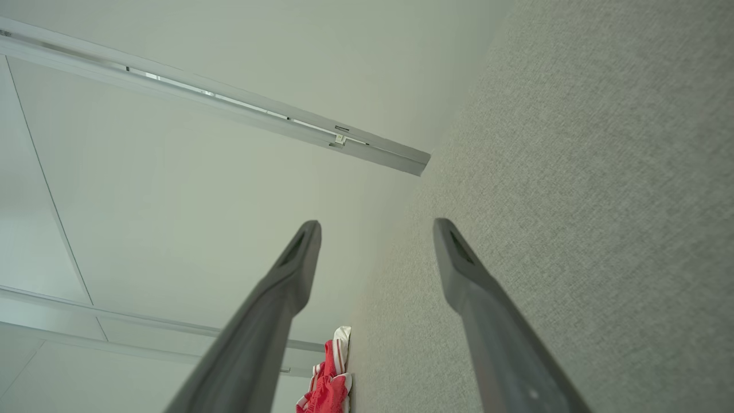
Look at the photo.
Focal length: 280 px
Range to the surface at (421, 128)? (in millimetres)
707 millimetres

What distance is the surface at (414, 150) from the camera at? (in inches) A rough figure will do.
29 inches

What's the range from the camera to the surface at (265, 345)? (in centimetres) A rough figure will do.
7 centimetres

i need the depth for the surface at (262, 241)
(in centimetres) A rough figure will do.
94 centimetres

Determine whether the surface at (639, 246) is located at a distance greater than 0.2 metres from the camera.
no

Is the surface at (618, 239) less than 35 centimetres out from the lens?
yes

